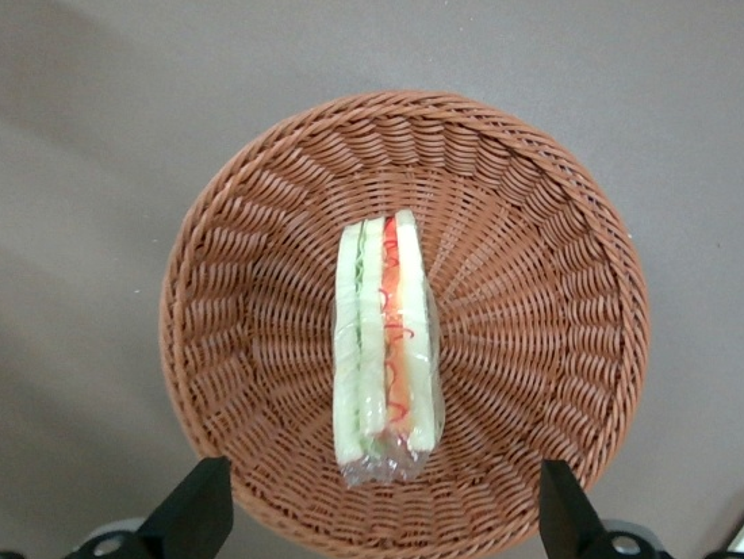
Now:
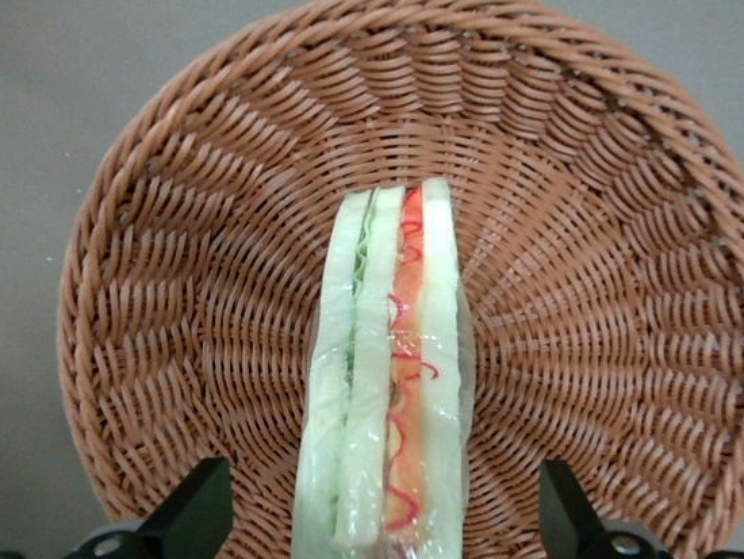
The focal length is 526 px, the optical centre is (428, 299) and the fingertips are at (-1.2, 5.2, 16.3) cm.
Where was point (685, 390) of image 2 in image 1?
[592, 339]
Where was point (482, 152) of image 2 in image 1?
[435, 188]
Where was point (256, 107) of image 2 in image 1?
[280, 175]
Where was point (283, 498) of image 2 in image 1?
[319, 448]
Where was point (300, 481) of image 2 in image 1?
[335, 404]
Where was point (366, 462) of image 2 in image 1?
[373, 387]
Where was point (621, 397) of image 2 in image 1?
[552, 349]
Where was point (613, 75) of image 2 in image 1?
[510, 135]
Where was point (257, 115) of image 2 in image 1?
[281, 179]
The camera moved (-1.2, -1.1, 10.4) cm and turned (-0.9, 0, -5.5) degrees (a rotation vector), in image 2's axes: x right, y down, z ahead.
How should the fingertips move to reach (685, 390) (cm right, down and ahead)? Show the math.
In image 1: (592, 339)
Lens distortion: small
With the camera's turn undone = (592, 339) rotated by (0.9, 0, 5.5) degrees = (588, 346)
Parallax in x = 588 - 685 = -97 px
Pixels from centre = 588 - 428 = 160 px
Depth = (focal length * move right - pixels from centre * move ahead) / parallax = (526 * (-1.2) - 160 * 10.4) / (-97) = (-631.2 - 1664) / (-97) = -2295.2 / (-97) = 23.7 cm
Right of the camera = (x - centre x) * depth / focal length = (685 - 428) * 23.7 / 526 = 11.6 cm
Down from the camera = (y - centre y) * depth / focal length = (390 - 299) * 23.7 / 526 = 4.1 cm
Offset = (right, down, depth) - fingertips = (11.6, 4.1, 23.7) - (-1.2, 5.2, 16.3) = (12.8, -1.1, 7.4) cm
Between the fingers? no
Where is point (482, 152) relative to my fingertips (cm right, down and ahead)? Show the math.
In image 1: (435, 188)
Lens distortion: small
With the camera's turn undone = (435, 188) rotated by (0.9, 0, 5.5) degrees = (446, 181)
Parallax in x = 446 - 482 = -36 px
Pixels from centre = 446 - 428 = 18 px
Depth = (focal length * move right - pixels from centre * move ahead) / parallax = (526 * (-1.2) - 18 * 10.4) / (-36) = (-631.2 - 187.2) / (-36) = -818.4 / (-36) = 22.7 cm
Right of the camera = (x - centre x) * depth / focal length = (482 - 428) * 22.7 / 526 = 2.3 cm
Down from the camera = (y - centre y) * depth / focal length = (152 - 299) * 22.7 / 526 = -6.3 cm
Offset = (right, down, depth) - fingertips = (2.3, -6.3, 22.7) - (-1.2, 5.2, 16.3) = (3.5, -11.5, 6.4) cm
Between the fingers? no
